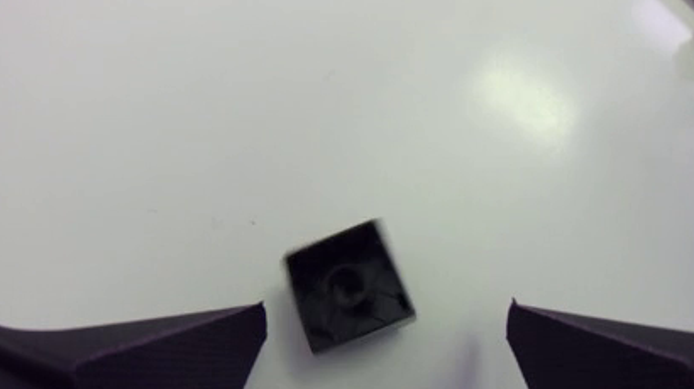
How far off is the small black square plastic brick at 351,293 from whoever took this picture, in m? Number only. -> 0.111
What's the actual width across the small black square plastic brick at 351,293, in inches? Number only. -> 1.2
